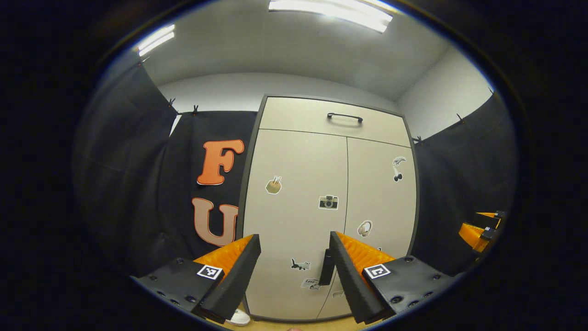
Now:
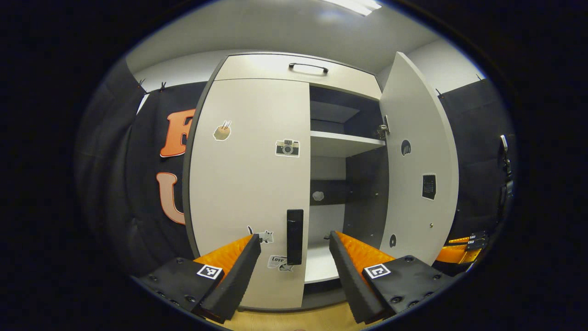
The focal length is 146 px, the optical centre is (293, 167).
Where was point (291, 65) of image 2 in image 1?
[329, 115]
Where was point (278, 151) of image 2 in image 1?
[321, 205]
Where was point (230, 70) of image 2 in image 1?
[273, 118]
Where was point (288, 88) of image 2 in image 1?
[329, 144]
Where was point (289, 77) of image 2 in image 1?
[329, 131]
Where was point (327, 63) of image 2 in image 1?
[360, 108]
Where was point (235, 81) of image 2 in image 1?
[280, 132]
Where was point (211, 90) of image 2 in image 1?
[258, 139]
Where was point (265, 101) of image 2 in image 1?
[310, 158]
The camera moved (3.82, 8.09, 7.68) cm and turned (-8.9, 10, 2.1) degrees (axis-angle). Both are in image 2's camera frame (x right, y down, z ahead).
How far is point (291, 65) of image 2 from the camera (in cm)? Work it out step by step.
Match in image 1: (329, 115)
Lens distortion: too large to triangulate
Depth ≈ 31.5 cm
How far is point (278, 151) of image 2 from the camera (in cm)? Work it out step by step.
Match in image 1: (321, 205)
Lens distortion: too large to triangulate
Depth ≈ 28.4 cm
